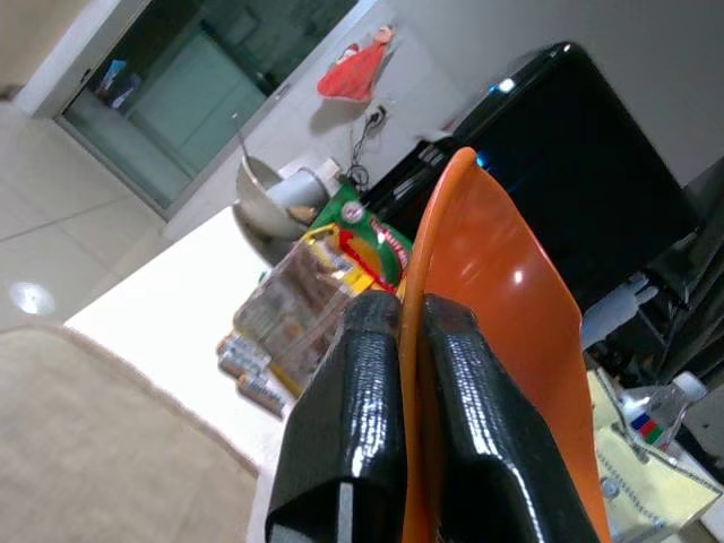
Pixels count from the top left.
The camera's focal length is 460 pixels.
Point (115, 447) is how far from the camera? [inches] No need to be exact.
10 in.
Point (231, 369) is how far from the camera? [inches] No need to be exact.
16 in.
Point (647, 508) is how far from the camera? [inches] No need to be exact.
16 in.
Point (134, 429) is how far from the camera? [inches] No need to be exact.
11 in.
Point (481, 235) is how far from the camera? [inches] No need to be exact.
6 in.
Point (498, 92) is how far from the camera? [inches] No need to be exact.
24 in.
